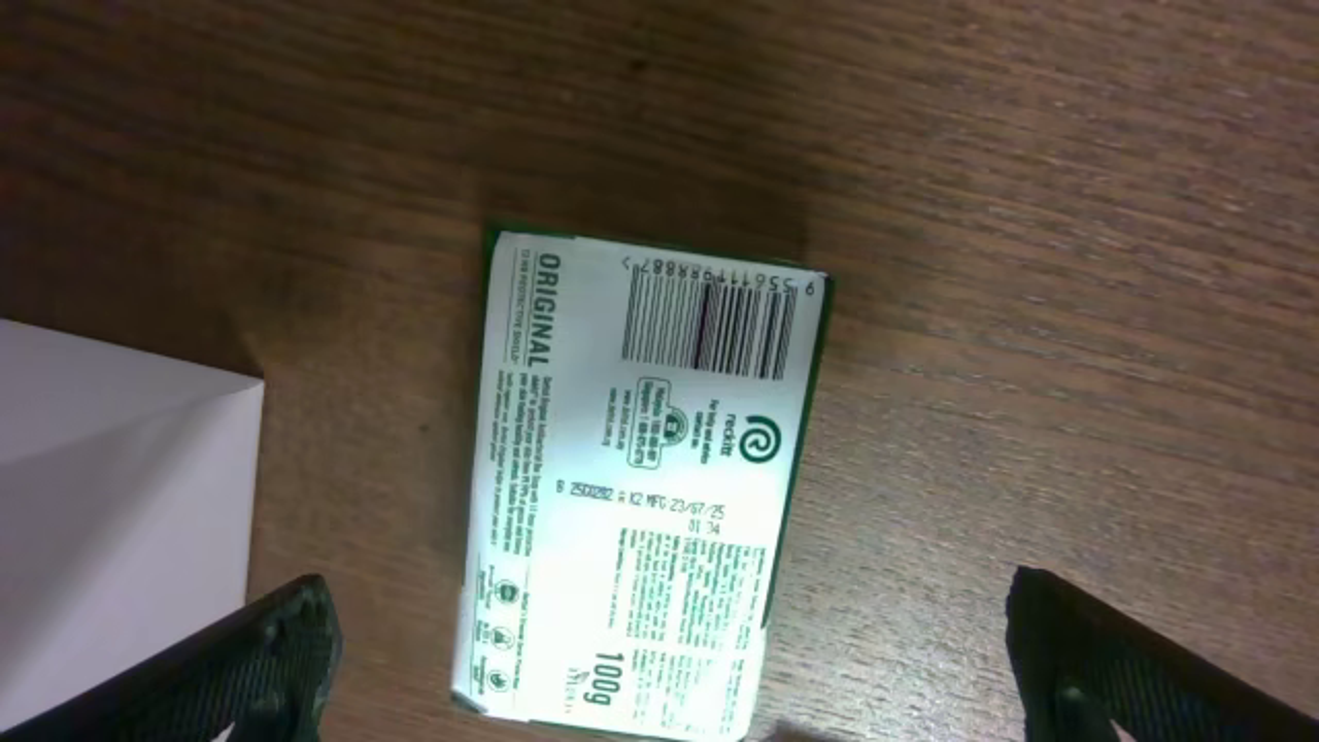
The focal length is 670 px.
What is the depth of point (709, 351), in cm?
10.4
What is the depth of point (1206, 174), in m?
0.121
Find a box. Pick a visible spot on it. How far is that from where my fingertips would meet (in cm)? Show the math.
Where the fingertips would meet: pixel (652, 614), depth ≈ 9.5 cm
Box: pixel (652, 349), depth ≈ 10.5 cm
Ahead = object depth − fingertip depth = 10.5 − 9.5 = 1.0 cm
Right of the fingertips ≈ 0.0 cm
Down from the fingertips ≈ -3.8 cm
Distance = √(ahead² + right² + down²) = √(1.0² + 0.0² + (-3.8)²) = 3.9 cm
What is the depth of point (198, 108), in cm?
13.0
